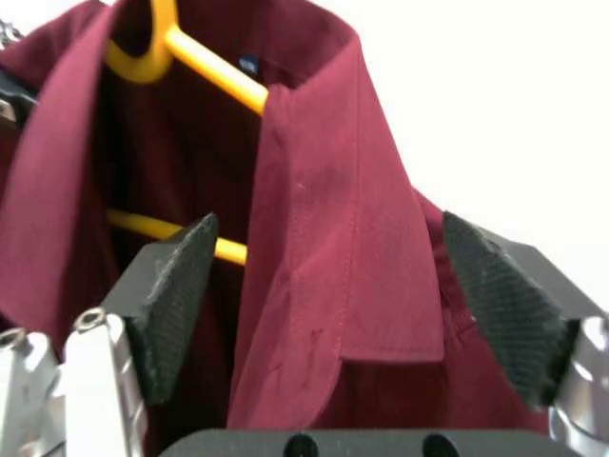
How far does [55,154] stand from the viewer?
0.147m

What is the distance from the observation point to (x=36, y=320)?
5.36 inches

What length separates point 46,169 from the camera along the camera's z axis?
0.481 ft

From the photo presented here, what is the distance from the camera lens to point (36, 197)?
0.145 meters

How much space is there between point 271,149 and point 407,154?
0.512 meters

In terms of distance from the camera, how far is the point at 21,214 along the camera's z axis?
14.5 cm

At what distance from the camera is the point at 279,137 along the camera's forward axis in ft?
0.478

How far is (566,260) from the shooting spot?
540 mm

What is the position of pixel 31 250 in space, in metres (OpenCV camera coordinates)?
(-0.126, 0.007, 0.143)

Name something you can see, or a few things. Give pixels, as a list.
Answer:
- shirt [324, 239]
- small blue label [250, 65]

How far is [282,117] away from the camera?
0.146m

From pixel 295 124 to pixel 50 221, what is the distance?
4.71 inches

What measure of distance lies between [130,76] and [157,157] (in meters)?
0.037

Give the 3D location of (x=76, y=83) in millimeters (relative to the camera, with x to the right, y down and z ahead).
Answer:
(-110, -54, 150)

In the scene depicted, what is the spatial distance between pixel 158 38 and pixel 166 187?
65 millimetres
